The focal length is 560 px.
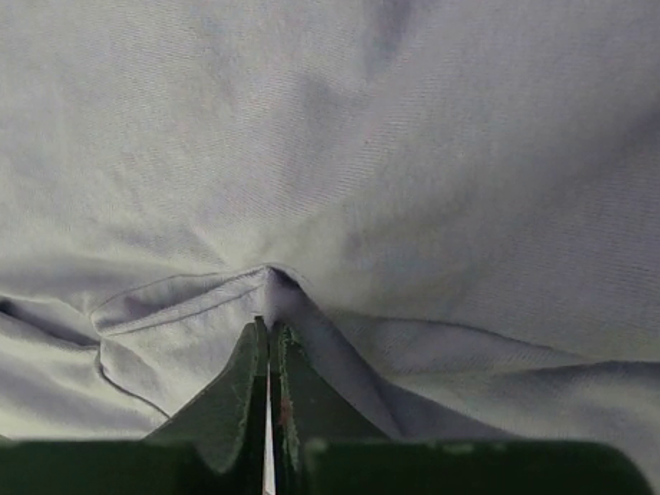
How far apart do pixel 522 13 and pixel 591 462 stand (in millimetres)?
98

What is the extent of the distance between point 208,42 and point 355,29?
41 millimetres

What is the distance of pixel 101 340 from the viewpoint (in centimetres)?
19.7

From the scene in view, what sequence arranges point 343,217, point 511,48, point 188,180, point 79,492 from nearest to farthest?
point 79,492
point 511,48
point 343,217
point 188,180

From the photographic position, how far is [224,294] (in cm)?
16.7

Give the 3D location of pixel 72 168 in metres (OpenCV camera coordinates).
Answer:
(-0.085, -0.026, 0.179)

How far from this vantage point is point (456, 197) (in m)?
0.126

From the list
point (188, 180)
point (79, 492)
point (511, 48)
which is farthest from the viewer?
point (188, 180)

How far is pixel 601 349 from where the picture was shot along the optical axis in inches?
4.79

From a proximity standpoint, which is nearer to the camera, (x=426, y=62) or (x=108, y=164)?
(x=426, y=62)

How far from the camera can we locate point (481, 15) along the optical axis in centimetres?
11.4

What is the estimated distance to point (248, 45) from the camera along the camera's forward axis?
5.43 inches

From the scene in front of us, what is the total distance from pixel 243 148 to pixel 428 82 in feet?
0.168

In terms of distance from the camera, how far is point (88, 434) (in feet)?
0.727

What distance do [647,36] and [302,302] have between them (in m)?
0.096

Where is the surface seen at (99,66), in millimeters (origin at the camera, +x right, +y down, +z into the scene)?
(-68, -53, 160)

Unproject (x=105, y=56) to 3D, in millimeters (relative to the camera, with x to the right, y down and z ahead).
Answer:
(-65, -56, 158)

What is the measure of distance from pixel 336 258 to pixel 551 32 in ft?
0.224

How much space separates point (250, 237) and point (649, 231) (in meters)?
0.092

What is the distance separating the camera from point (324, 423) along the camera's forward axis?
8.3 centimetres

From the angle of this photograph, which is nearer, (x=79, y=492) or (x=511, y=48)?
(x=79, y=492)

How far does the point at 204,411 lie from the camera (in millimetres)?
87
